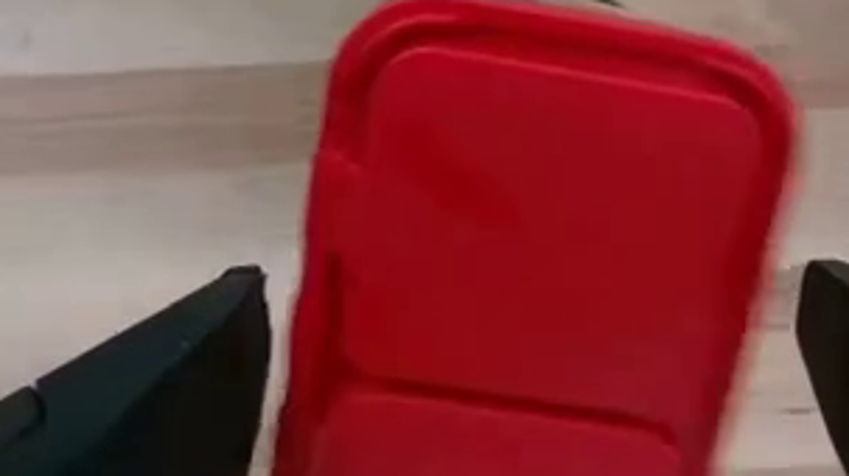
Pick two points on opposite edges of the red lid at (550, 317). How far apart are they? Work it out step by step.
Physical span ≈ 4.6 cm
Endpoints: (301, 275), (740, 350)
Span in pixels = √((740 − 301)² + (350 − 275)²) = 445 px
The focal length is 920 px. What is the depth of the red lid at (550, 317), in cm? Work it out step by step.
Depth = focal length × physical span ÷ span in pixels = 920 × 4.6 ÷ 445 = 9.5 cm
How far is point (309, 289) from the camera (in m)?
0.092
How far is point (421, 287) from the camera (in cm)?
9.2
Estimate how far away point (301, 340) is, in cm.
9.4
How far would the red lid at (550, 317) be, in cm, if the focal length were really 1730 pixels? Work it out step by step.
Depth = focal length × physical span ÷ span in pixels = 1730 × 4.6 ÷ 445 = 17.9 cm
